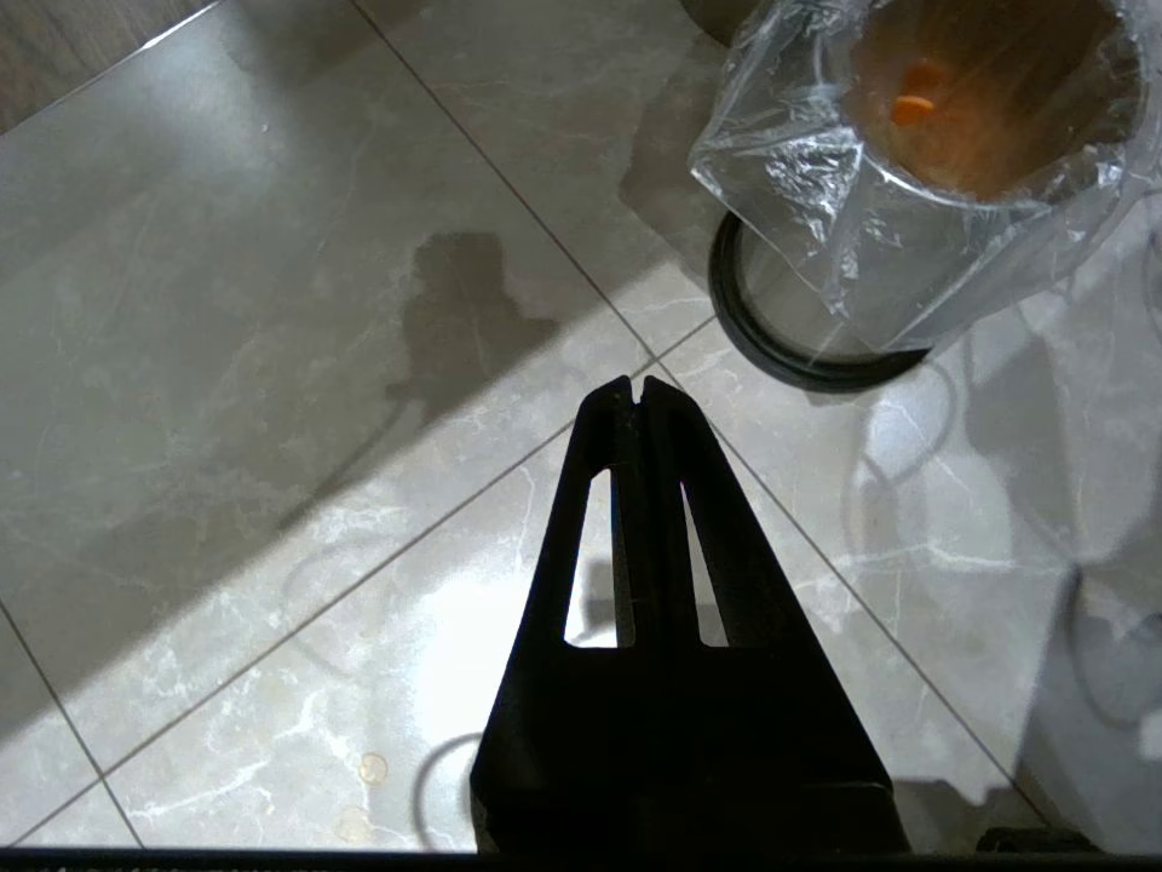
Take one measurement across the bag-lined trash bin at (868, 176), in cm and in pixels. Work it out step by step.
Real span ≈ 26.0 cm
Opposite edges: (695, 176), (1146, 176)
Span in pixels = 1146 - 695 = 451 px
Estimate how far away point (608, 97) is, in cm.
86.2
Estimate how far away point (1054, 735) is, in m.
0.69
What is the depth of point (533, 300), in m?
0.80
